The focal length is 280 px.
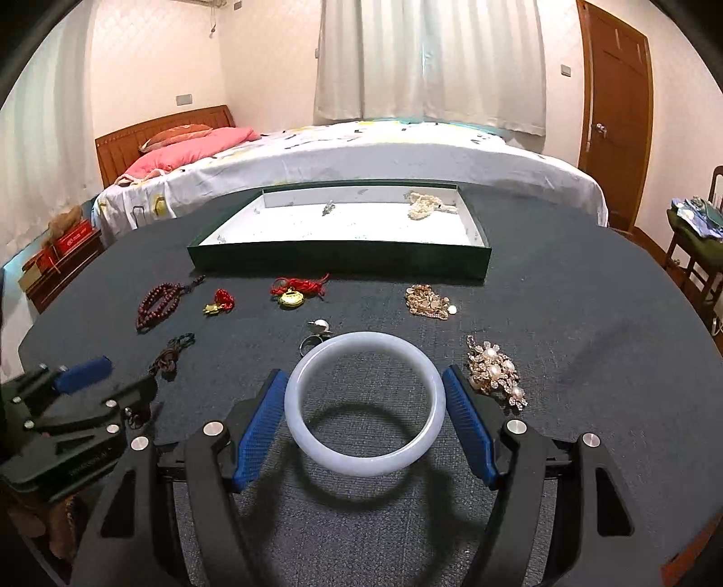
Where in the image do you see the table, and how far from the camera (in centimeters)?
[588, 316], 19.7 centimeters

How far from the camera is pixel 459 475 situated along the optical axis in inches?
4.63

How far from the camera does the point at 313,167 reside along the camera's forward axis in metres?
0.623

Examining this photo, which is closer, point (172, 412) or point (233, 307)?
point (172, 412)

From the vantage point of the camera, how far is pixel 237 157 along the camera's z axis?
75.6 cm

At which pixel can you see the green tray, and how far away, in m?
(339, 260), 0.259 m

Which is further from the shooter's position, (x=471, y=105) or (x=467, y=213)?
(x=471, y=105)

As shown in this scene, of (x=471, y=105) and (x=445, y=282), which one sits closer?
(x=445, y=282)

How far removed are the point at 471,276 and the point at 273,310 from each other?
0.183m

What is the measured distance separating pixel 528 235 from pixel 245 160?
71.9cm

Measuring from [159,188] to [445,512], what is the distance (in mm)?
1140

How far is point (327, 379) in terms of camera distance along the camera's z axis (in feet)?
0.568

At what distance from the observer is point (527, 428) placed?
0.225ft

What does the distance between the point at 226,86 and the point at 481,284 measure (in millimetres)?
2640

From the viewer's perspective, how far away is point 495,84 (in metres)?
1.258

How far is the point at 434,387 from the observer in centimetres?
11.0

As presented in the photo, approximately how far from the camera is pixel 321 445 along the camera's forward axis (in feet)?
0.316

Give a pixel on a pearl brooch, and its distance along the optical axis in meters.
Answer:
(495,373), 0.148 meters

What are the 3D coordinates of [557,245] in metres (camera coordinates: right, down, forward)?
(0.266, -0.080, 0.311)

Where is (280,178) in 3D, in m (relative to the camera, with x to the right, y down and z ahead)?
(-0.220, -0.326, 0.650)

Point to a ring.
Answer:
(316, 337)
